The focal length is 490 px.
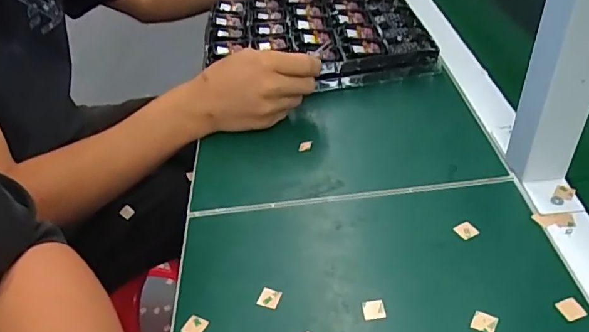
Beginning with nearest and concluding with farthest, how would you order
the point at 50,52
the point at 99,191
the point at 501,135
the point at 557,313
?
1. the point at 557,313
2. the point at 501,135
3. the point at 99,191
4. the point at 50,52

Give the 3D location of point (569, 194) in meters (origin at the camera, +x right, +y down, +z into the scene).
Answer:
(0.238, 0.024, 0.414)

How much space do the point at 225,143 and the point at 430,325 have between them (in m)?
0.29

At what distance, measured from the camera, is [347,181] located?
1.503ft

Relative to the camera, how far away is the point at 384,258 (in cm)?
38.1

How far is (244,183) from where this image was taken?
0.48 m

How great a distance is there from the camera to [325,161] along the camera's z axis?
0.49m

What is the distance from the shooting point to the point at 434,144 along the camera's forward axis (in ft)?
1.65

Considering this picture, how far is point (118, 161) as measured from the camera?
0.54 m

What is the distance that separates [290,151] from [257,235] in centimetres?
12.0

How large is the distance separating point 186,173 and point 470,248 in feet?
1.54

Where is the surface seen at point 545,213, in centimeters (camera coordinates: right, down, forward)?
(21.2, 4.0, 40.2)

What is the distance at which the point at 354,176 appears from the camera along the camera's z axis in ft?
1.52

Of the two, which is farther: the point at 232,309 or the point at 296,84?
the point at 296,84

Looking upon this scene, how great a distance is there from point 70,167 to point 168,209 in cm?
20.6

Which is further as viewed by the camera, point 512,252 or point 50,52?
point 50,52

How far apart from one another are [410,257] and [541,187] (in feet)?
0.47

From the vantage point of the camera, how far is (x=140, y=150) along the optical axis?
1.762 ft

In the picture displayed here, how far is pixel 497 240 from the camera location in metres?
0.39

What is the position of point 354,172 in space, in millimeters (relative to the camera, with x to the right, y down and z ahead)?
(58, 7, 466)

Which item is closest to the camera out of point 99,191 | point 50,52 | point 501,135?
point 501,135

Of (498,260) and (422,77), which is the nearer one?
(498,260)

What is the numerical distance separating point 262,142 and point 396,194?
6.35 inches
